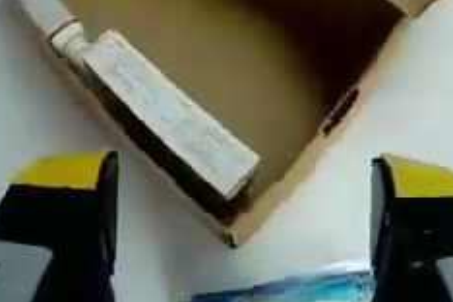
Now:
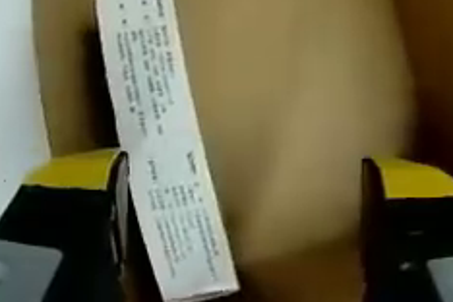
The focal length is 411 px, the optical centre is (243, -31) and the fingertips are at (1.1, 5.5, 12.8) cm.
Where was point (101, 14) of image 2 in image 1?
[92, 64]
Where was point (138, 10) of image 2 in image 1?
[111, 52]
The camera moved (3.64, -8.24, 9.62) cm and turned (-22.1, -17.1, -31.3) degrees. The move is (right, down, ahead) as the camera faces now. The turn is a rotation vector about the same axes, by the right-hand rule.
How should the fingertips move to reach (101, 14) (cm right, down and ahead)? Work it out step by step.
Same point in image 1: (92, 64)
Lens distortion: noticeable, but triangulation still works here
Without the rotation = (92, 64) rotated by (22.1, 17.1, 31.3) degrees = (232, -147)
Parallax in y = -147 − 14 = -161 px
Pixels from centre = -147 − (-31) = -116 px
Depth = (focal length × move down − pixels from centre × move ahead) ÷ parallax = (411 × (-8.24) − (-116) × 9.62) ÷ (-161) = (-3386.64 − (-1115.92)) ÷ (-161) = -2270.72 ÷ (-161) = 14.1 cm
Right of the camera ≈ -5.1 cm
Down from the camera ≈ 1.6 cm
Offset = (right, down, depth) − fingertips = (-5.1, 1.6, 14.1) − (1.1, 5.5, 12.8) = (-6.2, -3.9, 1.3) cm
Would closing now pinch that exact spot? no
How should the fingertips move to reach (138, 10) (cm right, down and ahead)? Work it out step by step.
Same point in image 1: (111, 52)
Lens distortion: small
Without the rotation = (111, 52) rotated by (22.1, 17.1, 31.3) degrees = (252, -148)
Parallax in y = -148 − 10 = -158 px
Pixels from centre = -148 − (-31) = -117 px
Depth = (focal length × move down − pixels from centre × move ahead) ÷ parallax = (411 × (-8.24) − (-117) × 9.62) ÷ (-158) = (-3386.64 − (-1125.54)) ÷ (-158) = -2261.1 ÷ (-158) = 14.3 cm
Right of the camera ≈ -3.8 cm
Down from the camera ≈ 1.5 cm
Offset = (right, down, depth) − fingertips = (-3.8, 1.5, 14.3) − (1.1, 5.5, 12.8) = (-4.9, -4.0, 1.5) cm
Would closing now pinch that exact spot? no
